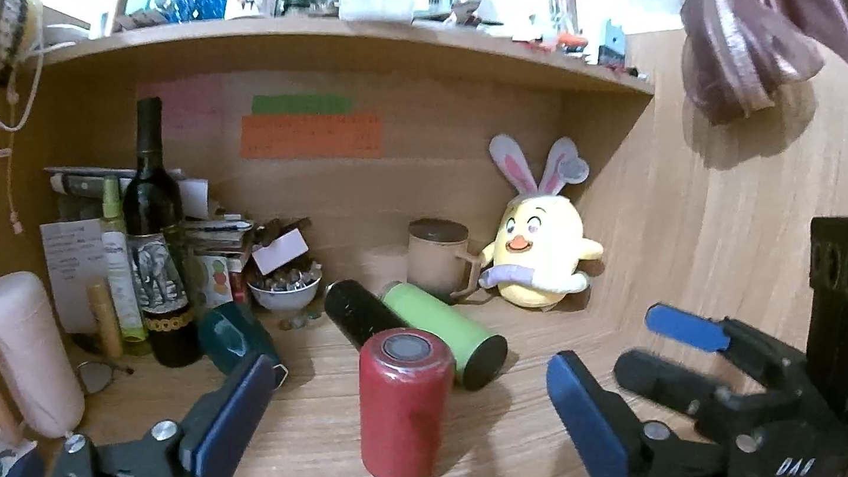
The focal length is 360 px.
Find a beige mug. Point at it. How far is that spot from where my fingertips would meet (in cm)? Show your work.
Where the fingertips would meet: pixel (408, 351), depth ≈ 13.1 cm
Beige mug: pixel (441, 261), depth ≈ 50.8 cm
Forward = object depth - fingertip depth = 50.8 - 13.1 = 37.7 cm
Right of the fingertips ≈ 4.6 cm
Down from the fingertips ≈ -2.9 cm
Total distance = √(forward² + right² + down²) = √(37.7² + 4.6² + (-2.9)²) = 38.1 cm
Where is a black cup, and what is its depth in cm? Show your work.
Pixel: (355, 314)
Opposite edges: (343, 334), (377, 296)
Apparent span = √((377 - 343)² + (334 - 296)²) = 51 px
Actual span ≈ 5.9 cm
Distance = focal length × actual span / apparent span = 360 × 5.9 / 51 = 41.6 cm
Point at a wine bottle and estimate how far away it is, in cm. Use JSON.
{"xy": [155, 240], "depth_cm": 29.1}
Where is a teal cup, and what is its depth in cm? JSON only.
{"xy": [234, 338], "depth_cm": 31.8}
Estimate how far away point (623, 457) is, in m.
0.062
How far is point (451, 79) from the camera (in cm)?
50.9
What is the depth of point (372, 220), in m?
0.557
